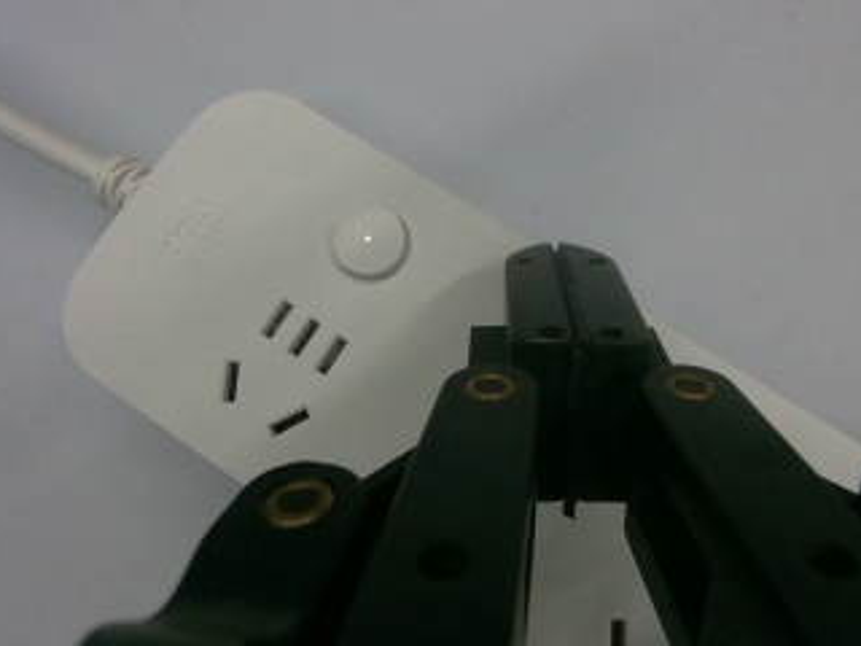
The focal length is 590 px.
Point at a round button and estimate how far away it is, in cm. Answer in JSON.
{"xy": [367, 243], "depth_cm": 11.3}
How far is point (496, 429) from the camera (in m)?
0.069
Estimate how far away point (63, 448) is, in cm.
13.8
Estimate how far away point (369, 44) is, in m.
0.157
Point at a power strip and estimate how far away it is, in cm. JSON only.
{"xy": [211, 310], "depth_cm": 11.2}
